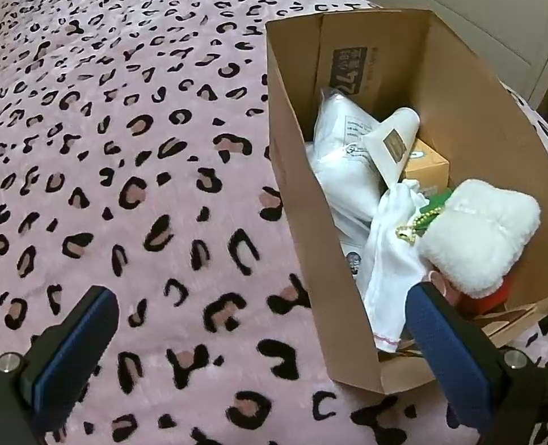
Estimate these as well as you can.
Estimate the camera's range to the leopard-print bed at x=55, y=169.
Depth: 15.1 in.

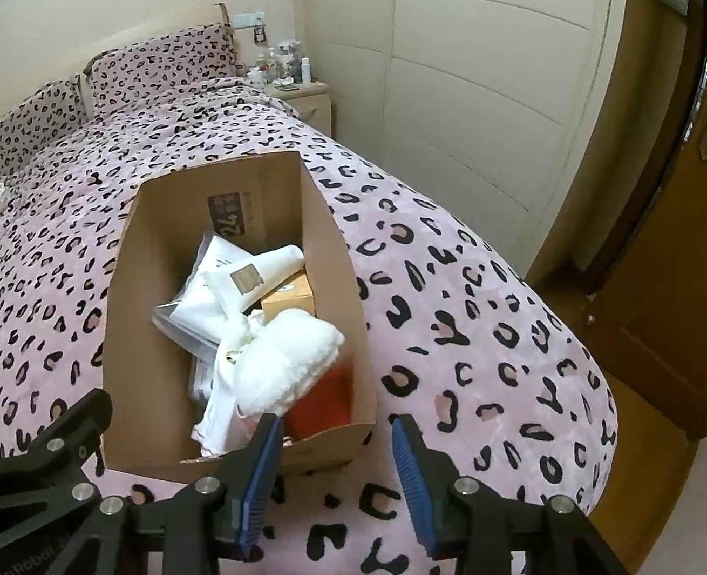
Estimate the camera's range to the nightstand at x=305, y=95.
Depth: 58.6 in.

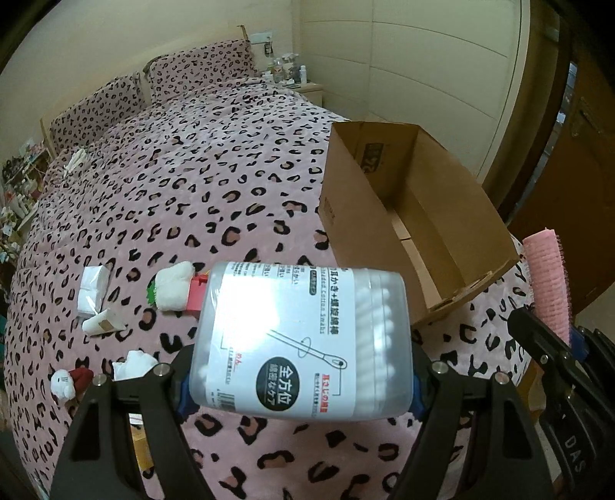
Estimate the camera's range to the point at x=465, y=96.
Depth: 25.3 in.

